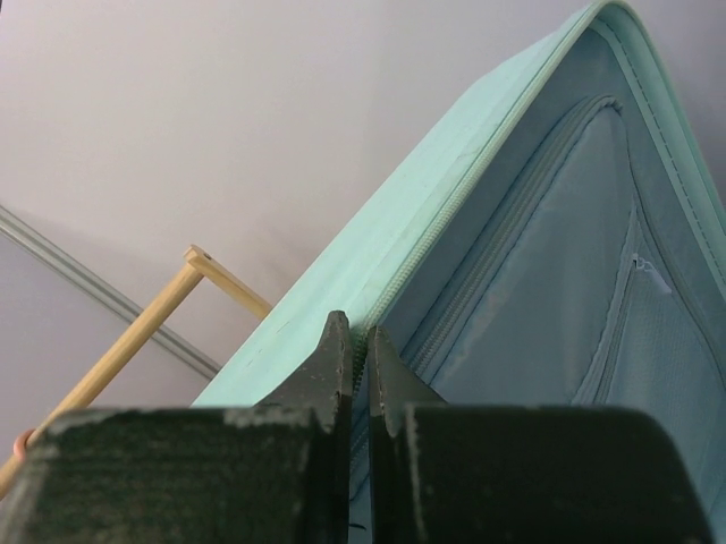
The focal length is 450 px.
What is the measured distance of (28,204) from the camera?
77.7 cm

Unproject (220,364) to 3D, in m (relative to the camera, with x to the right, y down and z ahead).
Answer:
(-0.317, 0.189, 0.956)

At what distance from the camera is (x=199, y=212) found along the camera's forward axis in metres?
0.652

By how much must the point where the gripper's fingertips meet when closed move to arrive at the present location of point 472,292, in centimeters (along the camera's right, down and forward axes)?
(4.4, -1.3, 3.0)

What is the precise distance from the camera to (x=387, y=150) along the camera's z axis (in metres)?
0.483

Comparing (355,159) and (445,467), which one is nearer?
(445,467)

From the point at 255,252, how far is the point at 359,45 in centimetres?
35.3

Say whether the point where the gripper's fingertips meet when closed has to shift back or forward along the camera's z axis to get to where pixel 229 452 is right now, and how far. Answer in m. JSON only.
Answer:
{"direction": "back", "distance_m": 0.115}

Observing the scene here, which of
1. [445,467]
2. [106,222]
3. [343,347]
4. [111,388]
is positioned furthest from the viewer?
[111,388]

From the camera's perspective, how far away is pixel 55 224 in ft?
2.613

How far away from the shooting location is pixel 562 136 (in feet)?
0.635

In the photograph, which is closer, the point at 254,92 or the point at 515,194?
the point at 515,194

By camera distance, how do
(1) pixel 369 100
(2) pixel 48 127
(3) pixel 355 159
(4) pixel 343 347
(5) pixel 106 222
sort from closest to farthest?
(4) pixel 343 347
(1) pixel 369 100
(3) pixel 355 159
(2) pixel 48 127
(5) pixel 106 222

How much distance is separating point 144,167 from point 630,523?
2.302 ft

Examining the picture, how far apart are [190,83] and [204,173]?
12.4cm

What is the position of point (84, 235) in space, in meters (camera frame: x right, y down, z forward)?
(-0.508, -0.075, 0.789)

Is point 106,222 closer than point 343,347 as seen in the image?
No

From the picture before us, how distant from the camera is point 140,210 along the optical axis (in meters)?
0.691

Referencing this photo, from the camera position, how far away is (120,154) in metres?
0.619

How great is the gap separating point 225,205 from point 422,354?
52.2 cm

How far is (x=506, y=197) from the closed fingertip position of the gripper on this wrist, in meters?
0.087

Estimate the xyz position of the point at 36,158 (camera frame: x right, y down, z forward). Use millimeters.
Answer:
(-516, -185, 684)

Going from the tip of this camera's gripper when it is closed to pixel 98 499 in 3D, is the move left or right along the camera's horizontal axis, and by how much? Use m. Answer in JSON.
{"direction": "left", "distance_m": 0.017}

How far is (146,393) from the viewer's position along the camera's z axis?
0.869 m

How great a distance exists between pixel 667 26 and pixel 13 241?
39.52 inches

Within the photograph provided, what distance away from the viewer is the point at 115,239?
766 millimetres

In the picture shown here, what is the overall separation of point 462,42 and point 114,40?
39.9 centimetres
